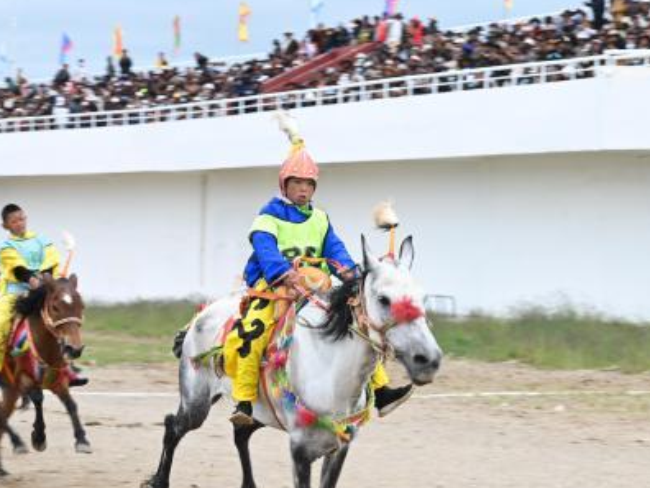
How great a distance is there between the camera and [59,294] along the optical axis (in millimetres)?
12470

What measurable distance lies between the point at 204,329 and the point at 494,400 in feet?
29.4

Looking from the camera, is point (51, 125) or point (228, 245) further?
point (51, 125)

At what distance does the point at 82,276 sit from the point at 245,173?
321 inches

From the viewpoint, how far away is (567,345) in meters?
23.1

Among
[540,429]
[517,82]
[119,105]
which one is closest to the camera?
[540,429]

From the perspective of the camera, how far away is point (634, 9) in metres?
27.0

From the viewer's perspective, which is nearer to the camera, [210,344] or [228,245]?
[210,344]

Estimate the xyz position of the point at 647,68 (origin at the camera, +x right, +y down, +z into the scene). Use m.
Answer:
(5.51, -3.00, 23.33)

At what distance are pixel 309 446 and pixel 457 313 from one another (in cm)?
2089

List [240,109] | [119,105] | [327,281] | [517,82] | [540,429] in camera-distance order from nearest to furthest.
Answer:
[327,281], [540,429], [517,82], [240,109], [119,105]

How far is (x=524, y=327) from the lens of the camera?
25.0 meters

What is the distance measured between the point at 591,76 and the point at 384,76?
654 cm

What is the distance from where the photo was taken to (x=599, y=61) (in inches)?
1004

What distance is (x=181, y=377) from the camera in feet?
34.3

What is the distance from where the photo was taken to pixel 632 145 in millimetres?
23447

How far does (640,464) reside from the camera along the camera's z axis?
13.0m

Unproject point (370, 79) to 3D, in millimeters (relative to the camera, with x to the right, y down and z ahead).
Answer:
(1078, -3917, 32825)

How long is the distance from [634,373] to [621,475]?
332 inches

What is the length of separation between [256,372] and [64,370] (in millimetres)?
4432

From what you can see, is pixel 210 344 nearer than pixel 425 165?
Yes

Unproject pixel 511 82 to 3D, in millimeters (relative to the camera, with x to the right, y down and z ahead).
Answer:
(3804, -3286, 27981)

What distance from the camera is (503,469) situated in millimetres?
12845
